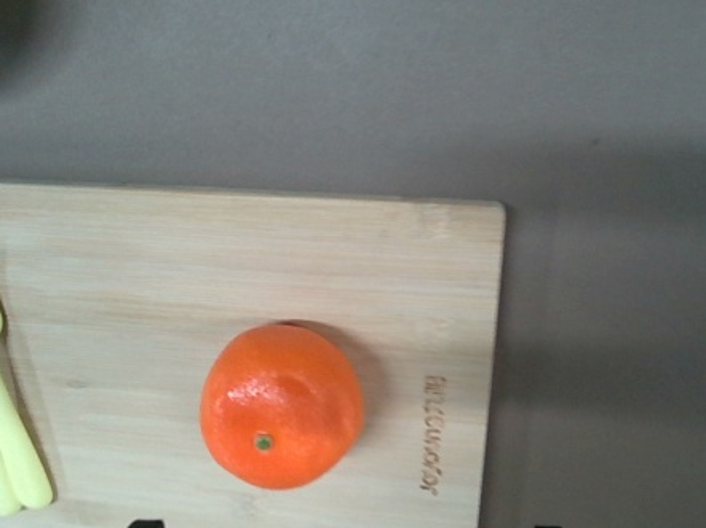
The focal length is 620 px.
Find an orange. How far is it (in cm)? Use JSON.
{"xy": [283, 405], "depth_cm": 26.4}
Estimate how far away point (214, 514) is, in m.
0.359
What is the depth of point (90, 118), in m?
0.297
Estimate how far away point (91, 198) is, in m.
0.301
